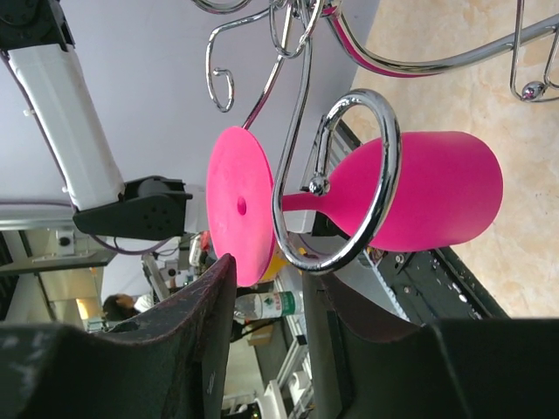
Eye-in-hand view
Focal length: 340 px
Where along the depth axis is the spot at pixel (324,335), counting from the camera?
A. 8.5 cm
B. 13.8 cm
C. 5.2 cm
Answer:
A.
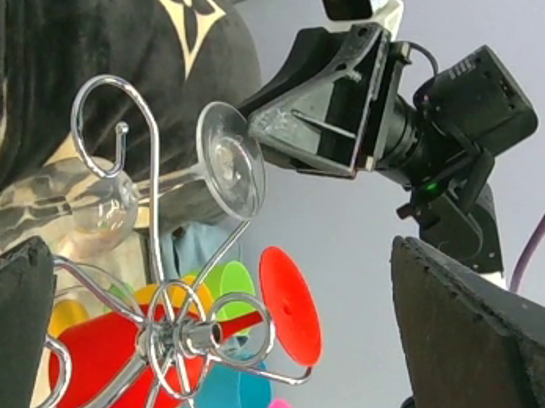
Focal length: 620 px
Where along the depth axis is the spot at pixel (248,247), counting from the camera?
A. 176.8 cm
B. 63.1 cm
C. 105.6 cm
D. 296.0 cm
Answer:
C.
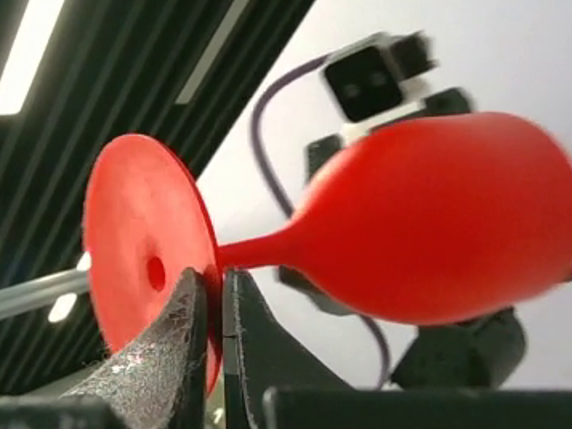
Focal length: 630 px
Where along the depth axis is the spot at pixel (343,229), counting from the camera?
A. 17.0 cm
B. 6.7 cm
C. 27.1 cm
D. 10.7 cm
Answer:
A.
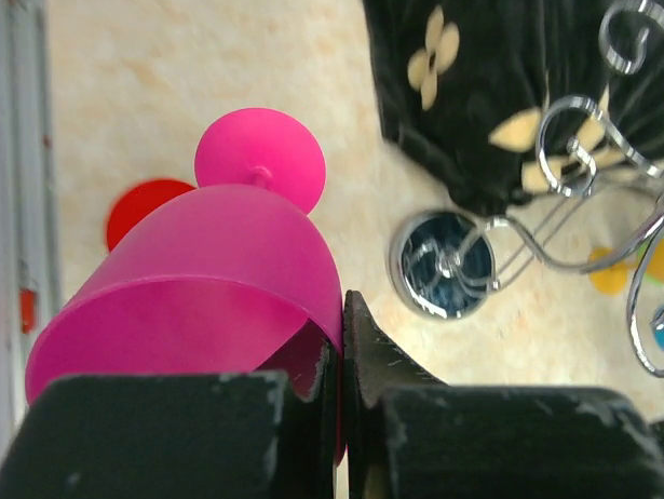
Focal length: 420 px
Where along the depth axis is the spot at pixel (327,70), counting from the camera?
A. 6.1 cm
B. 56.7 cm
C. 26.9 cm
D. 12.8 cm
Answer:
B.
